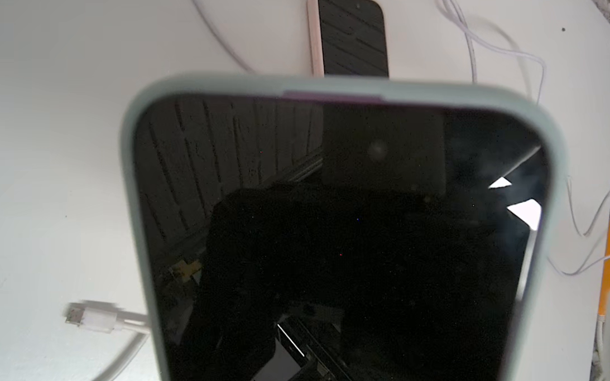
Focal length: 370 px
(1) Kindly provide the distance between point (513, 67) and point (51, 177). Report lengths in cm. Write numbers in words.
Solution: forty-eight centimetres
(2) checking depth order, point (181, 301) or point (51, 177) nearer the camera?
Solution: point (181, 301)
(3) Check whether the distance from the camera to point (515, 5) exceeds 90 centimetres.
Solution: no
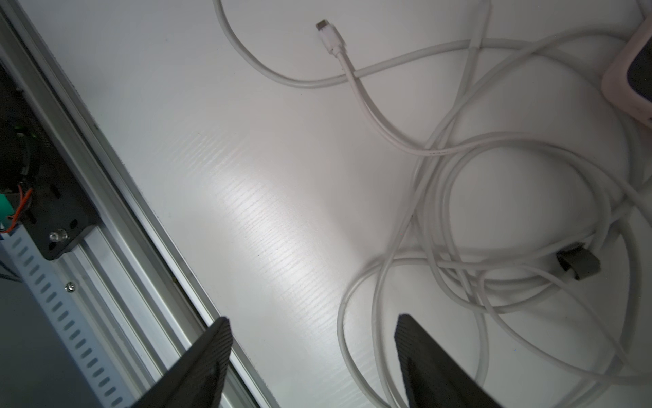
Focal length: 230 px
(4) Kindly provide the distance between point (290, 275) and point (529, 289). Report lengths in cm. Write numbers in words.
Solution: eighteen centimetres
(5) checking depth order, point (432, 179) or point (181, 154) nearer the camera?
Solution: point (432, 179)
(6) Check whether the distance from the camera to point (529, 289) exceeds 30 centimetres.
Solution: no
